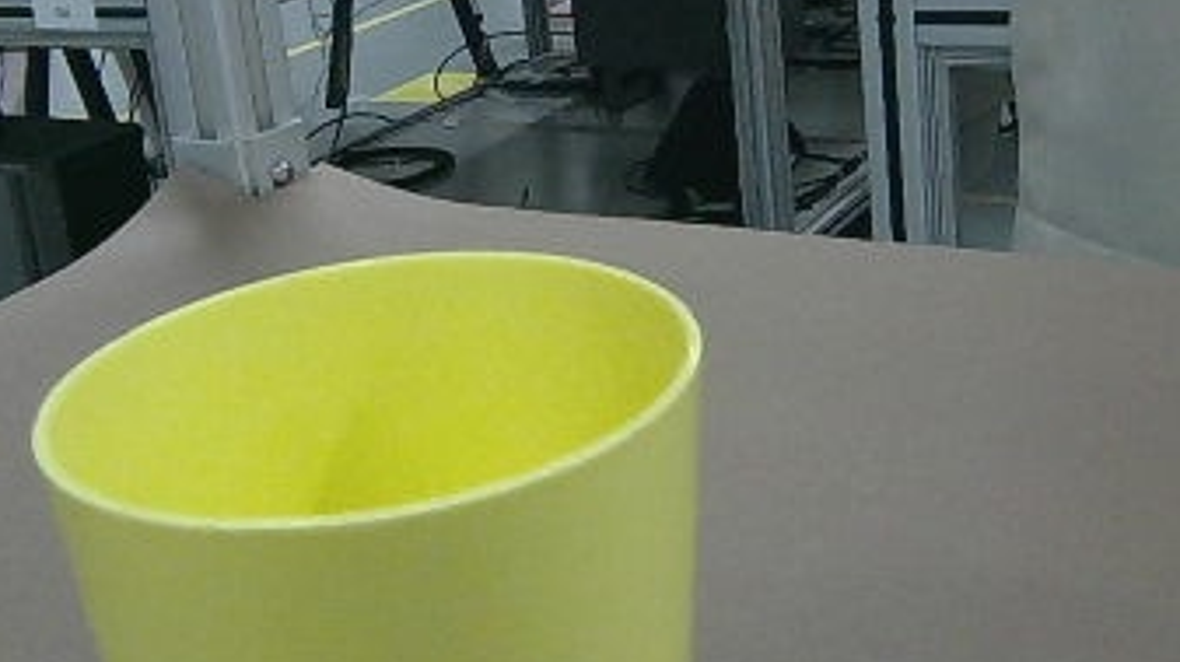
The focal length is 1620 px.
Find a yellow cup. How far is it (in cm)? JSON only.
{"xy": [386, 614], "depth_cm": 17.1}
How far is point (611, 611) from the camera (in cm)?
18.3
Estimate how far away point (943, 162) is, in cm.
106.5
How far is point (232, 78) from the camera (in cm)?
53.1
